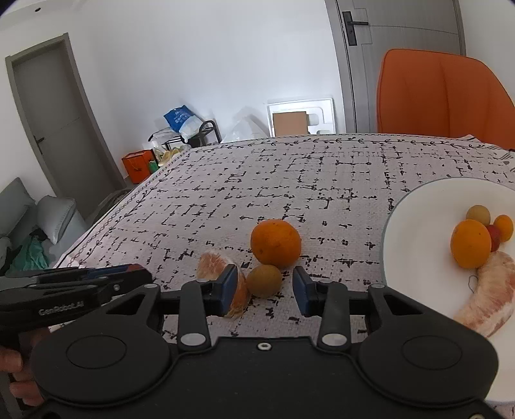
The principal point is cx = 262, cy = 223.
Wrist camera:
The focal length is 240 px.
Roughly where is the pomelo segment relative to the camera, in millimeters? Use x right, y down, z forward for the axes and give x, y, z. (-46, 44, 204)
